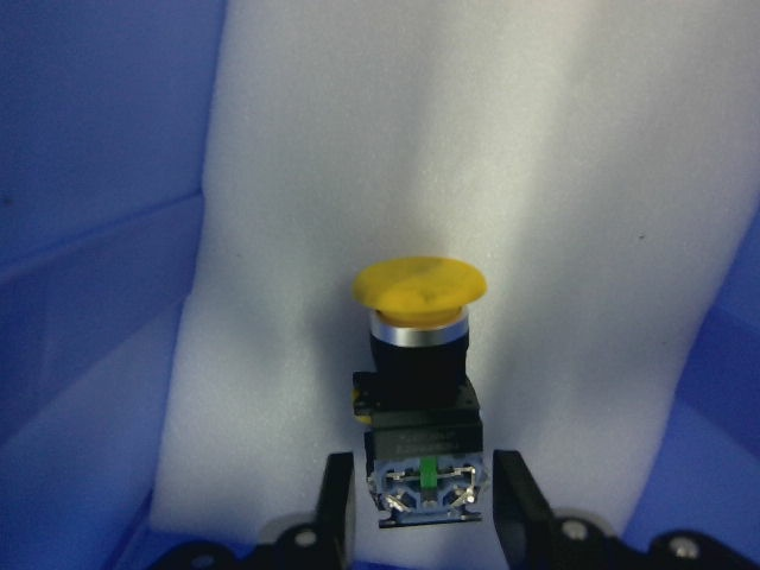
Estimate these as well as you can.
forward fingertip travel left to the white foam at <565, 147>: 24 millimeters.
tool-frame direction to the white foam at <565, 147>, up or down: Up.
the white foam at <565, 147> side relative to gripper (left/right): Right.
